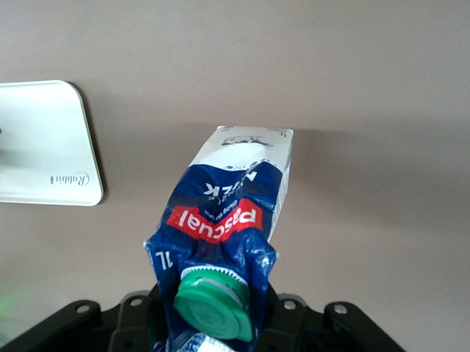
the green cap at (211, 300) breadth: 3.0cm.
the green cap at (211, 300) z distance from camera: 11.2cm.
